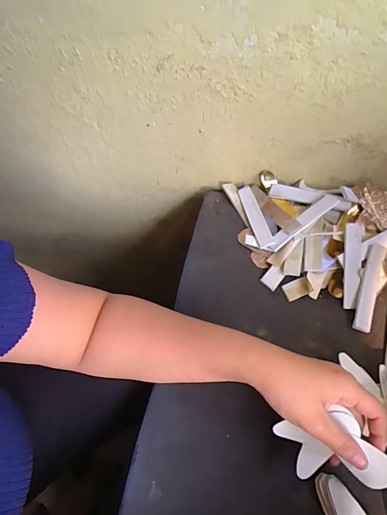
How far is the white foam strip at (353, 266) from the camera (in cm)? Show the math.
Edges: (354, 222), (351, 309)
Real size ≈ 10.8 cm
Size in the image = √((354 − 351)² + (309 − 222)²) = 87 px
Focal length ≈ 340 px
Distance = focal length × real size / size in the image = 340 × 10.8 / 87 = 42.2 cm
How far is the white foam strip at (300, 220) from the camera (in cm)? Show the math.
Edges: (268, 248), (336, 196)
Real size ≈ 11.2 cm
Size in the image = √((336 − 268)² + (248 − 196)²) = 86 px
Distance = focal length × real size / size in the image = 340 × 11.2 / 86 = 44.3 cm
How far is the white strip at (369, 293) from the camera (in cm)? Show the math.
Edges: (379, 244), (360, 331)
Real size ≈ 10.9 cm
Size in the image = √((379 − 360)² + (331 − 244)²) = 89 px
Distance = focal length × real size / size in the image = 340 × 10.9 / 89 = 41.6 cm
